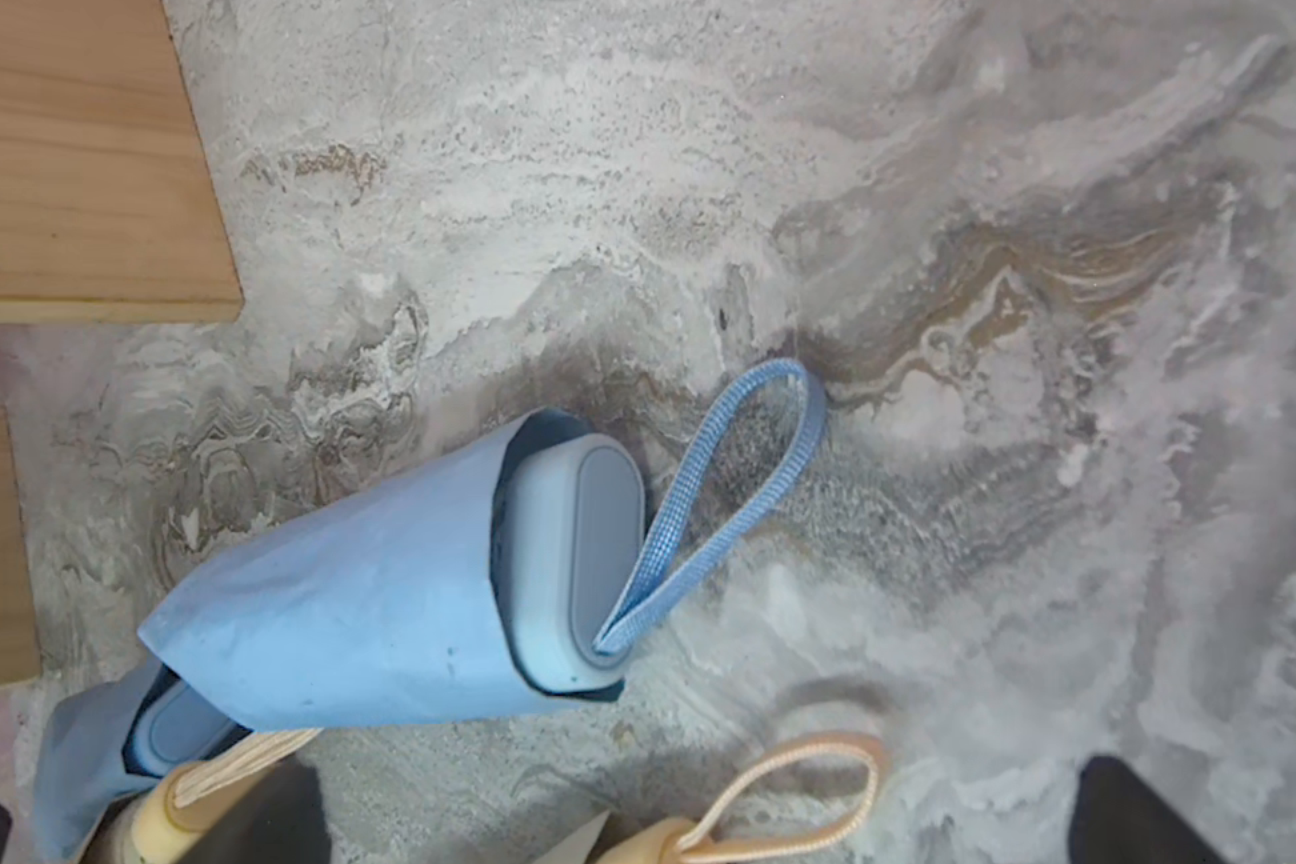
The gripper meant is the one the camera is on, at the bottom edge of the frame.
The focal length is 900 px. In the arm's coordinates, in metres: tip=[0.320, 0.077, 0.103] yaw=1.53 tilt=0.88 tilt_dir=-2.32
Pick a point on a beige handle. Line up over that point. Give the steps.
Beige handle: at (835, 743)
Spot straight below the gripper: (1032, 629)
Offset right in the picture ≈ -0.037 m
Offset up in the picture ≈ -0.026 m
Picture right, in the arm's axes = (cos(yaw), sin(yaw)) = (cos(1.53), sin(1.53)) = (0.041, 0.999)
Picture up, in the arm's axes = (-sin(yaw), cos(yaw)) = (-0.999, 0.041)
Move = offset right * picture right + offset up * picture up = -0.037 * (0.041, 0.999) + (-0.026) * (-0.999, 0.041) = (0.024, -0.038) m
Goal = tip + move = (0.320, 0.077) + (0.024, -0.038) = (0.344, 0.039) m
Distance to move = sqrt(0.024^2 + (-0.038)^2) = 0.045 m
Lined up already (within 0.02 m)? 0.045 >= 0.02, so no
